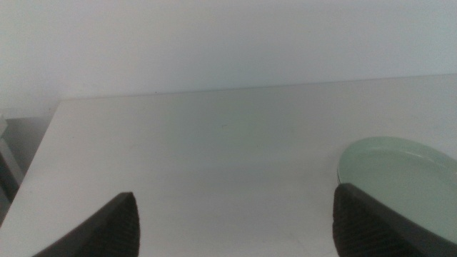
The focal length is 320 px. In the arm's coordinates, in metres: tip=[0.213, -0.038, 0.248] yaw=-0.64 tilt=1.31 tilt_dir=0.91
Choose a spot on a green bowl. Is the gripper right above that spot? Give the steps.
Green bowl: at (400, 178)
Spot straight below the gripper: below the picture
Offset right in the picture: about 0.256 m
Offset up in the picture: about 0.253 m
Picture right, in the arm's axes = (cos(yaw), sin(yaw)) = (cos(-0.64), sin(-0.64)) = (0.802, -0.597)
Picture up, in the arm's axes = (-sin(yaw), cos(yaw)) = (0.597, 0.802)
Move = offset right * picture right + offset up * picture up = 0.256 * (0.802, -0.597) + 0.253 * (0.597, 0.802) = (0.356, 0.050) m
Goal = tip + move = (0.213, -0.038) + (0.356, 0.050) = (0.569, 0.012) m
Length of the move = sqrt(0.356^2 + 0.050^2) = 0.359 m
Lined up (within 0.02 m)? 0.359 >= 0.02, so no
